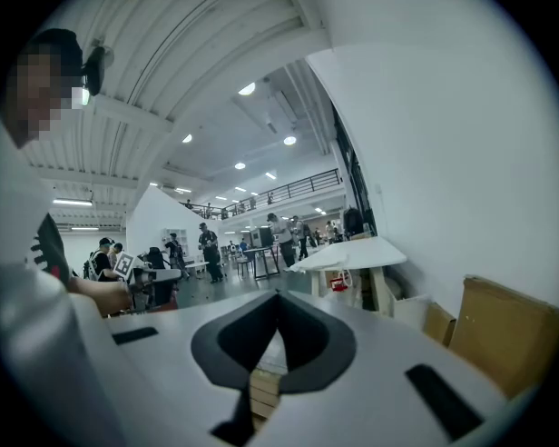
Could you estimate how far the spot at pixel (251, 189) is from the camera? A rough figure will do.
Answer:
It's 863 cm away.
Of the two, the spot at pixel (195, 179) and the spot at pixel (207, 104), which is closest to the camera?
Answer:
Should be the spot at pixel (207, 104).
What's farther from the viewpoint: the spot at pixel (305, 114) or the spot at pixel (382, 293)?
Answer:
I think the spot at pixel (305, 114).
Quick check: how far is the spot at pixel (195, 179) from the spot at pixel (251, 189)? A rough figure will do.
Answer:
approx 404 cm
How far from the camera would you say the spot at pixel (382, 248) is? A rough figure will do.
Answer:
Somewhere near 78 cm.
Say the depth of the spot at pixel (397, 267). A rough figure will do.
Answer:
I'd say 101 cm.
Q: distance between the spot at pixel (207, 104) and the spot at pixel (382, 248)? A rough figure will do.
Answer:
215 cm
